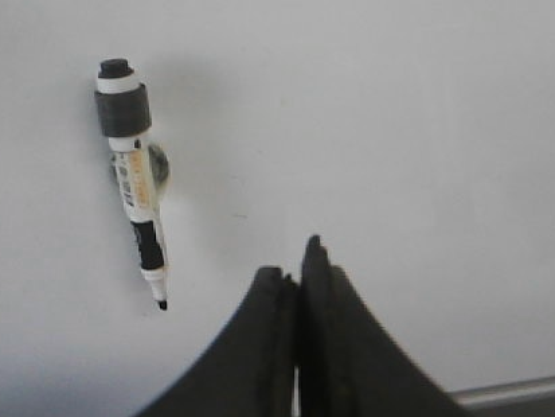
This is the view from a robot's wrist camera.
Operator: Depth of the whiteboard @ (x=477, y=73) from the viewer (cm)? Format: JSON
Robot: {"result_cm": 34.9}
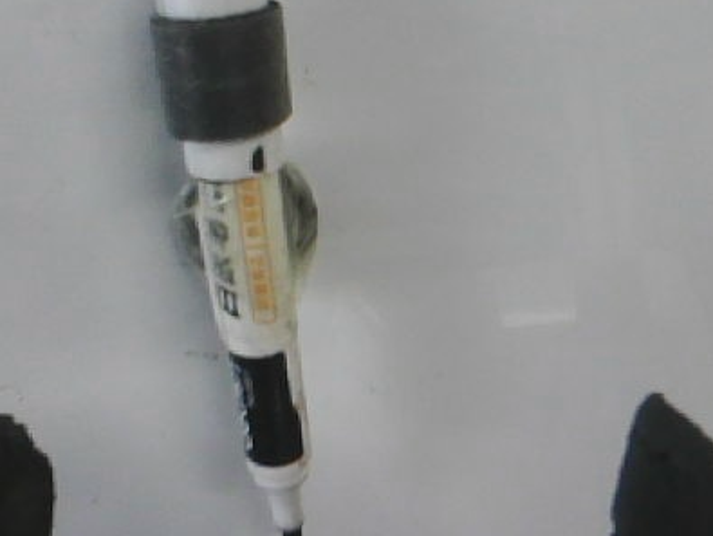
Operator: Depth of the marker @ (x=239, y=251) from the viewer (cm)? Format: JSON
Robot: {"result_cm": 16.9}
